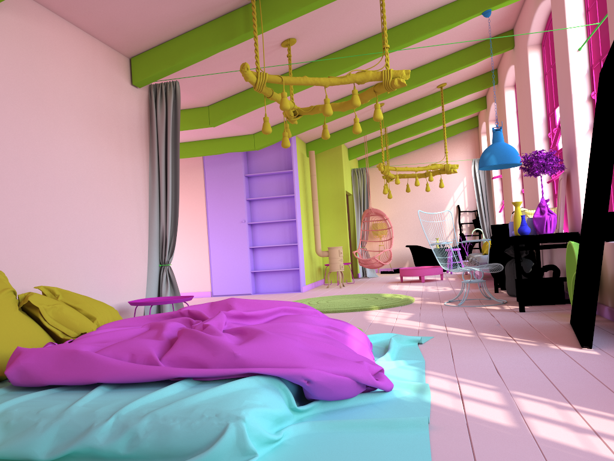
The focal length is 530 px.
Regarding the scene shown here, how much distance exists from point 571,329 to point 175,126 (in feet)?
14.4

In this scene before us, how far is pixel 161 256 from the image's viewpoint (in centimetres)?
580

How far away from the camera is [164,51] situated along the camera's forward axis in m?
5.46

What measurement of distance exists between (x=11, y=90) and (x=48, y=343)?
212cm

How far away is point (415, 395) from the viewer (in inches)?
113

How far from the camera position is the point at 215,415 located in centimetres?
213

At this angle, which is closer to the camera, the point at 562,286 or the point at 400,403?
the point at 400,403

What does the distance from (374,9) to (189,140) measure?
459 centimetres

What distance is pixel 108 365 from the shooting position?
2.53m

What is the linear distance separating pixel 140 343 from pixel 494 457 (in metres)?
1.73

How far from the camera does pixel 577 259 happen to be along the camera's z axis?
4.73 meters

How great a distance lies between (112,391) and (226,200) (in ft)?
26.5

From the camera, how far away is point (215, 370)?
8.13 ft

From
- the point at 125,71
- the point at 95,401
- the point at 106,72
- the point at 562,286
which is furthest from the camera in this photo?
the point at 562,286

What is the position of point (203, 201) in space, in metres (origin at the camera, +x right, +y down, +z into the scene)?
(-2.05, -0.70, 10.56)

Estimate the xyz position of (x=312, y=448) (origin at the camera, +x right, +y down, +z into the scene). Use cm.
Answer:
(2, 88, 220)

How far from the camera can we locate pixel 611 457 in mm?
1931

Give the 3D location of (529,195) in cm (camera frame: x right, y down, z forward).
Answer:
(345, -63, 825)

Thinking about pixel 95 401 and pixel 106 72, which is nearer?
pixel 95 401

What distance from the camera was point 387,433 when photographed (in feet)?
7.61

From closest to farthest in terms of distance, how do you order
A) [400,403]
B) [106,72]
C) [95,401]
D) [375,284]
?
[95,401] → [400,403] → [106,72] → [375,284]

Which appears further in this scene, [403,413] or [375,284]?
[375,284]

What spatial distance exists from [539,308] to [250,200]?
6.14 meters
